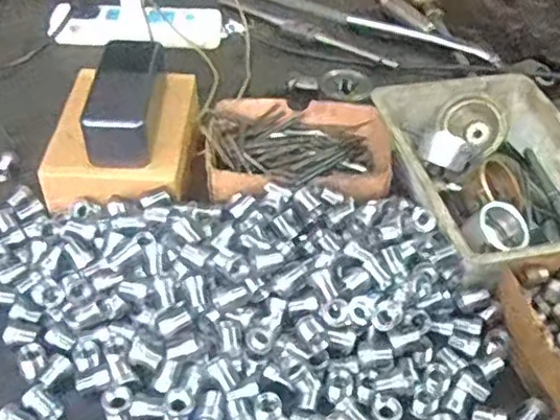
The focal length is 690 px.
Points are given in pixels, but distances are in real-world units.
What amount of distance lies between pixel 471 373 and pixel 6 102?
0.550m

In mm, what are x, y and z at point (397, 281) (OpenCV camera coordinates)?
(92, 56, 535)

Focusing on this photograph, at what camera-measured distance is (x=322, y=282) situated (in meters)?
0.513

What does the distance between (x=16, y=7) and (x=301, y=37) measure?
0.357 m

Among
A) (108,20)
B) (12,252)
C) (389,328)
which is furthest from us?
(108,20)

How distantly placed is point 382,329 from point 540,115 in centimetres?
31.3

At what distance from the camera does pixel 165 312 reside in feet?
1.684

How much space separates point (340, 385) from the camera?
0.494 metres

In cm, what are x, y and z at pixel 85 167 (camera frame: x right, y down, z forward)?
(-16.8, -3.7, 60.5)

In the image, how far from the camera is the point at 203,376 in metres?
0.492

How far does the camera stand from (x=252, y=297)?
1.694 ft

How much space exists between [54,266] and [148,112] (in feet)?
0.550

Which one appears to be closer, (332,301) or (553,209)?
(332,301)

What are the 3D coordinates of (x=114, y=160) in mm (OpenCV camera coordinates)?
(-143, -43, 605)

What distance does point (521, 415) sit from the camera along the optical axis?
18.80 inches

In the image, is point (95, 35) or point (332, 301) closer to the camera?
point (332, 301)

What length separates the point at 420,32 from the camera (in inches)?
35.57

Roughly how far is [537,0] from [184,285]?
0.680 metres

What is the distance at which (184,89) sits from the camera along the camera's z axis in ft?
2.252

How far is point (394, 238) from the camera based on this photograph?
569 millimetres

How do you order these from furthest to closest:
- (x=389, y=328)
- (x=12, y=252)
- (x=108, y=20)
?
(x=108, y=20) > (x=12, y=252) > (x=389, y=328)

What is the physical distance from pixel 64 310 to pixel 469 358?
31.1cm

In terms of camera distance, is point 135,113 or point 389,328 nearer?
point 389,328
